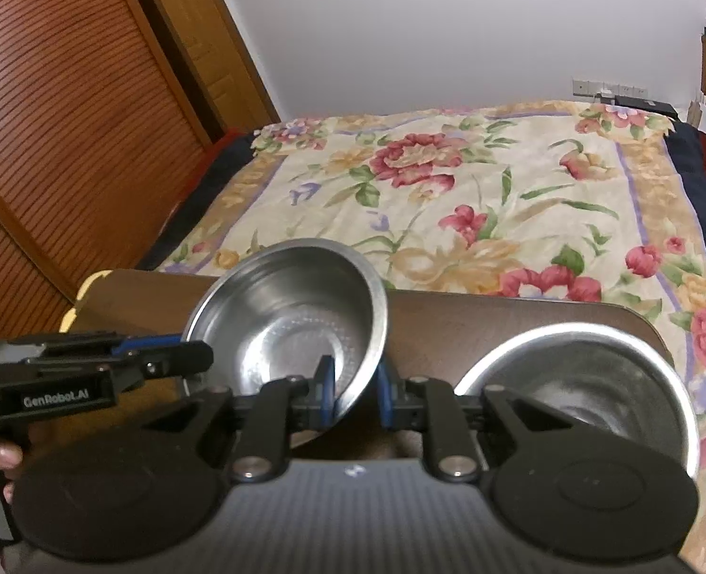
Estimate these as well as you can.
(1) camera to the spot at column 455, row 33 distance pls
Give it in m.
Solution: 1.307 meters.
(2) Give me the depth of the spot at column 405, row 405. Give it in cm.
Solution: About 9.7 centimeters from the camera.
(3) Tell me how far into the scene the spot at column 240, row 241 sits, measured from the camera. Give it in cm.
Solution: 84.2 centimeters.
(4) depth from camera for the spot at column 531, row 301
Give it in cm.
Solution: Around 20.4 centimeters.
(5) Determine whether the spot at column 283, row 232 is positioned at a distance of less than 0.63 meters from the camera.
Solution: Nope
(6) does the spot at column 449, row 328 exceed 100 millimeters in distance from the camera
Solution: Yep
